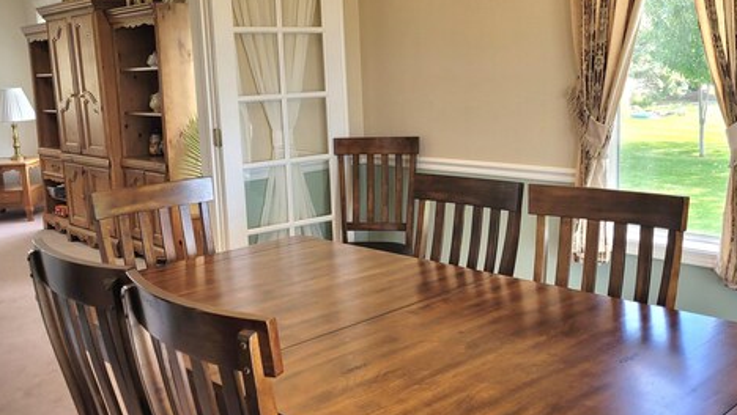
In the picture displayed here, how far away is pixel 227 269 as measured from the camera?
7.41 feet

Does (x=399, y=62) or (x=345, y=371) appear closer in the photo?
(x=345, y=371)

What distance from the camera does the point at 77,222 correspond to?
605cm

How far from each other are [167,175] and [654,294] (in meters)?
3.27

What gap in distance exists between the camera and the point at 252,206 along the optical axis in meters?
3.81

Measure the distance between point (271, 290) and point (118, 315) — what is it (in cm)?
74

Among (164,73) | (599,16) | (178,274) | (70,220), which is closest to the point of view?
(178,274)

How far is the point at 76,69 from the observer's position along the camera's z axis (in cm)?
559

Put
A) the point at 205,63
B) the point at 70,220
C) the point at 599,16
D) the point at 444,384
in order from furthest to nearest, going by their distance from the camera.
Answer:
the point at 70,220
the point at 205,63
the point at 599,16
the point at 444,384

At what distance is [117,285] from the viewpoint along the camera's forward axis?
1288 millimetres

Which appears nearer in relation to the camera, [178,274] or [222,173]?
[178,274]

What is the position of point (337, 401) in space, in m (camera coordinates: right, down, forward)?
(-0.06, 0.35, 1.33)

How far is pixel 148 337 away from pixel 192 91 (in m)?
4.06

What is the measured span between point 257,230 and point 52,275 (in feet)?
7.78

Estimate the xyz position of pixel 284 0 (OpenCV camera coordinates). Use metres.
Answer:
(-0.44, -1.07, 3.74)

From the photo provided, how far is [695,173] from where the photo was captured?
9.62 ft

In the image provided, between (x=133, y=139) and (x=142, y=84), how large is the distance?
1.38 ft

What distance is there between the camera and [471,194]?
2391 millimetres

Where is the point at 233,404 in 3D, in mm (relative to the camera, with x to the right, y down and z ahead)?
(-194, 284, 1055)

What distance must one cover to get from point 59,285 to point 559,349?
102 cm

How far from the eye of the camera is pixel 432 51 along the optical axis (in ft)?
12.3

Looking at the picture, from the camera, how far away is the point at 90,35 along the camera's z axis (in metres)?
5.27

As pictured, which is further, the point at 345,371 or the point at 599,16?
the point at 599,16
